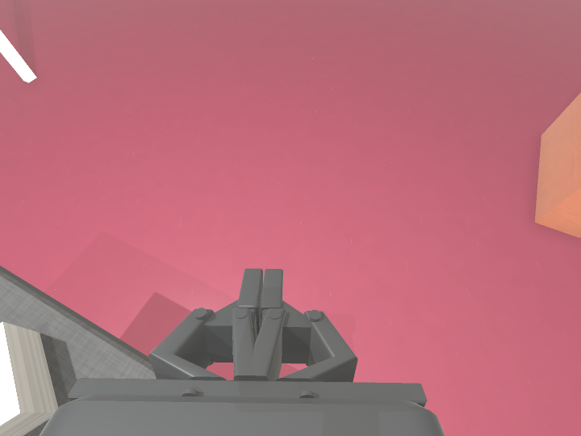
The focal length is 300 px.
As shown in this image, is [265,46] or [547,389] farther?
[265,46]

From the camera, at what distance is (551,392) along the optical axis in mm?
848

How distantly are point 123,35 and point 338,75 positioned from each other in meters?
1.346

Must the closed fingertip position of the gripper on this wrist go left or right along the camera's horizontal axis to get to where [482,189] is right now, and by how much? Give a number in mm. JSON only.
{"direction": "right", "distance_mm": 795}

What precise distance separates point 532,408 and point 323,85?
1518 millimetres

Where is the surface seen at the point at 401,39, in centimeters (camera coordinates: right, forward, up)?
(67.4, 183.6, 108.6)

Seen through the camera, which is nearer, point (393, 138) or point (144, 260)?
point (144, 260)

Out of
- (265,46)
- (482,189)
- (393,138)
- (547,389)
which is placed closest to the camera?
(547,389)

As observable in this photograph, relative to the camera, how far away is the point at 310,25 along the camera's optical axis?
1923mm

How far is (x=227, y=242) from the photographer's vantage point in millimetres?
1099

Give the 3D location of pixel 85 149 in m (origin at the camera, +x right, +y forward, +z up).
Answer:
(-0.911, 1.345, 0.303)

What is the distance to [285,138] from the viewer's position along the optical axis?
1.383 meters

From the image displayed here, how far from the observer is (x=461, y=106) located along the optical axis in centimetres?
150.4

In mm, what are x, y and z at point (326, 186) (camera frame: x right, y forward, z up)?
(147, 1237, 130)

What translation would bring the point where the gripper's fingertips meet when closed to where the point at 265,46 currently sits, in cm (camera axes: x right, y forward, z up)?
(-13.8, 164.9, 105.1)

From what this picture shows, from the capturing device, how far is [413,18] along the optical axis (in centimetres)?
196.7

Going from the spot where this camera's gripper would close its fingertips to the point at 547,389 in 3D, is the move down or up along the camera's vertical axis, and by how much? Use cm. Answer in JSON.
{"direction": "down", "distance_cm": 45.0}

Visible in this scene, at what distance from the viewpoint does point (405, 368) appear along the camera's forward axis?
880 millimetres

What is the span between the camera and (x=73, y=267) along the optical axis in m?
1.047

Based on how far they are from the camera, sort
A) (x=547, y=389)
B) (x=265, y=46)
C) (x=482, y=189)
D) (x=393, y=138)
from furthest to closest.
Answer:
(x=265, y=46) > (x=393, y=138) > (x=482, y=189) > (x=547, y=389)

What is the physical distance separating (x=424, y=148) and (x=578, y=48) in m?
1.363

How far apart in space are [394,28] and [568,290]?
171.0 cm

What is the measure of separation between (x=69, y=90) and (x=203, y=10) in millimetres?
1035

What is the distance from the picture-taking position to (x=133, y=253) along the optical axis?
1.077m

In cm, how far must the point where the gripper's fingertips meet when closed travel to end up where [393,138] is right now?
138.8

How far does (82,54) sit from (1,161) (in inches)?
32.69
